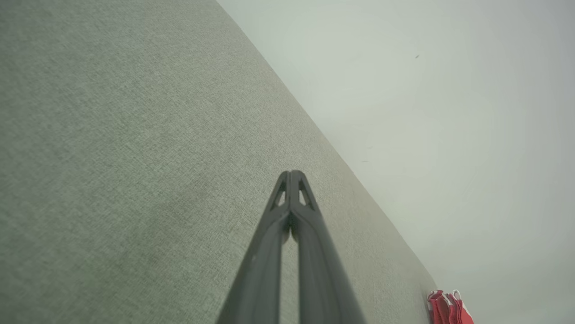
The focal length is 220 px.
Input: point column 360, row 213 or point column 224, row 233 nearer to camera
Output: point column 224, row 233
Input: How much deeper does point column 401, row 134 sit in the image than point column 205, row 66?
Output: roughly 345 mm
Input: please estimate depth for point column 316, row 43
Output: roughly 520 mm
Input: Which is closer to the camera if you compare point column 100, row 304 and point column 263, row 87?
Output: point column 100, row 304
